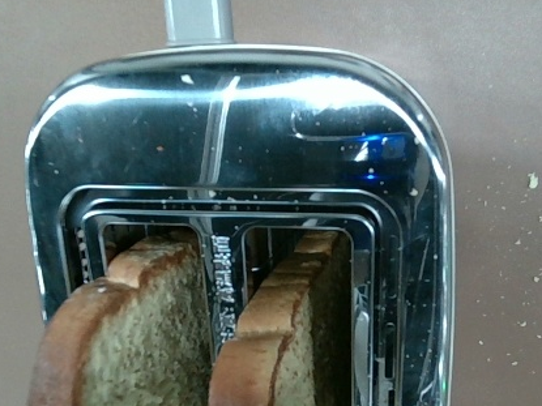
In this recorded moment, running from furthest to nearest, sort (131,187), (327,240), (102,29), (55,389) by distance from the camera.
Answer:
(102,29), (327,240), (131,187), (55,389)

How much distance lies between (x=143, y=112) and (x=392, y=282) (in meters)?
0.096

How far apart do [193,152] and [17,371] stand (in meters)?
0.374

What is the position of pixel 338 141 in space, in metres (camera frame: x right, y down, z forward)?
(0.021, -0.018, 0.153)

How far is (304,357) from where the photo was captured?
0.166 metres

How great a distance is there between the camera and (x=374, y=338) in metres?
0.165

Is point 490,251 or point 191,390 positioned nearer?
point 191,390

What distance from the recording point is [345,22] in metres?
0.318

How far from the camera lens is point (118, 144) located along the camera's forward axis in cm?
17.1

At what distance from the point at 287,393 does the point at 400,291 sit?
0.158 feet

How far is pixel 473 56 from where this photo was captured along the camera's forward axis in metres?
0.303

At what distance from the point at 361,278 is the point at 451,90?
0.193m

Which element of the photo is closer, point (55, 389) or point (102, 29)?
point (55, 389)

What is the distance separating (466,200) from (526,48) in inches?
3.81

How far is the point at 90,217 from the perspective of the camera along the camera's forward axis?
0.180 meters

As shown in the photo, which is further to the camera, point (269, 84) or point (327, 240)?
point (327, 240)

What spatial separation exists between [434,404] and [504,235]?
0.188 meters

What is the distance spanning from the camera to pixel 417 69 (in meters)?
0.313

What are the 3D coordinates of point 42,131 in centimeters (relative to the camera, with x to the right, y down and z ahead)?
(-7.6, -2.3, 17.9)

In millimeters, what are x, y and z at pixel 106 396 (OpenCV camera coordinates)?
(-51, 60, 158)

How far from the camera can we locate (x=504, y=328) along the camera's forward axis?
1.087 feet

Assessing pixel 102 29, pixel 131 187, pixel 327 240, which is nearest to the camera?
pixel 131 187

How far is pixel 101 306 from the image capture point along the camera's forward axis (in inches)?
6.33
